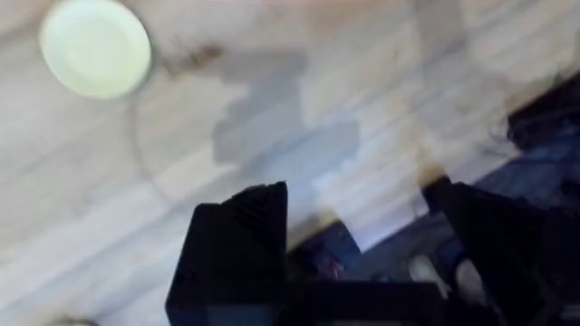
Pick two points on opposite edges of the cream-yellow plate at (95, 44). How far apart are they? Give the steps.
True size: about 12.0 cm
Opposite edges: (41, 49), (150, 49)
Size in the image = 150 - 41 = 109 px
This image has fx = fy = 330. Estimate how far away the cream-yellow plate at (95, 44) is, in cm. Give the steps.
Depth = focal length * true size / size in the image = 330 * 12.0 / 109 = 36.3 cm
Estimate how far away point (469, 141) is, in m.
0.498
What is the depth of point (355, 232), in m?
0.501
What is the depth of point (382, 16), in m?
0.435
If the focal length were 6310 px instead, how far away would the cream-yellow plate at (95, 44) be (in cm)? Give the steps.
Depth = focal length * true size / size in the image = 6310 * 12.0 / 109 = 694.7 cm
